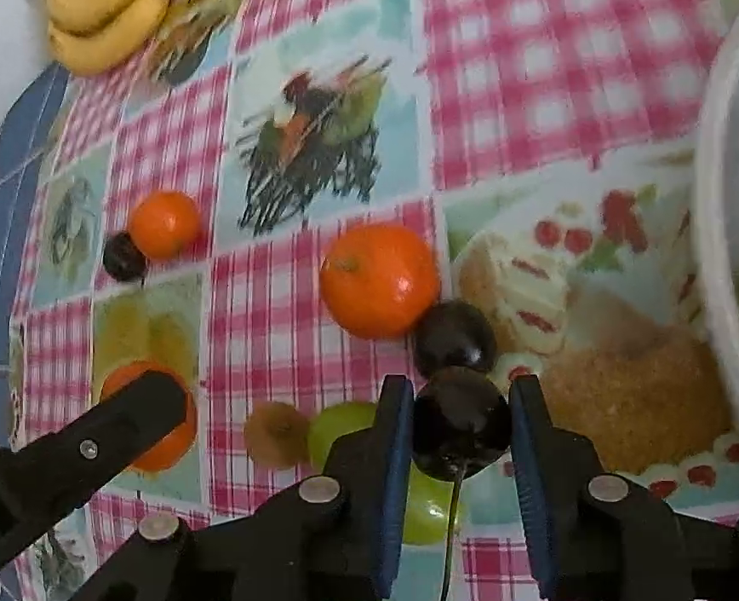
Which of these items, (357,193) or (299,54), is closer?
(357,193)

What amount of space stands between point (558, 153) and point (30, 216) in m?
0.477

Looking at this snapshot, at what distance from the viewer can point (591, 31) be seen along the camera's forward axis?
0.564ft

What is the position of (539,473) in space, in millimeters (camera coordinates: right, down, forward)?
(29, 31, 85)

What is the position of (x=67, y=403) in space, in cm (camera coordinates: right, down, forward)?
(-21.3, 7.4, 31.7)

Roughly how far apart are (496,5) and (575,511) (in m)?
0.205

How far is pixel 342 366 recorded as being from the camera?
202mm

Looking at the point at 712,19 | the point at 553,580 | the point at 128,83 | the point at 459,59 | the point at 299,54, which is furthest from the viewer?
the point at 128,83

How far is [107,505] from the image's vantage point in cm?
27.1

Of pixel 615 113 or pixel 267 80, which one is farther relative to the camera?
pixel 267 80

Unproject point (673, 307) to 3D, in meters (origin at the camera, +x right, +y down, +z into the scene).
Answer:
(0.093, 0.004, 0.142)

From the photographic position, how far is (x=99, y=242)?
1.083 ft

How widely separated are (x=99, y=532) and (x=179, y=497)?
96mm

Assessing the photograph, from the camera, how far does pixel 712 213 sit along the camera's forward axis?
0.368 feet

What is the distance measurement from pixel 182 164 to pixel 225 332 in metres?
0.114

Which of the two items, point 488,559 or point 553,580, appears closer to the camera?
point 553,580

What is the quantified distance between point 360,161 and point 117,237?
0.512 ft

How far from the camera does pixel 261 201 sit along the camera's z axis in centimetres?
24.6

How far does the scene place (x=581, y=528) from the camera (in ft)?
0.237

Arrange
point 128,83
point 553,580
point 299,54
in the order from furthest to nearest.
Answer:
point 128,83 > point 299,54 > point 553,580

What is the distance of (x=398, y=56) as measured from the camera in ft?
0.722

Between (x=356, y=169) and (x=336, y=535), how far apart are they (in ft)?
0.557

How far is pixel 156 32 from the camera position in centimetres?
37.4
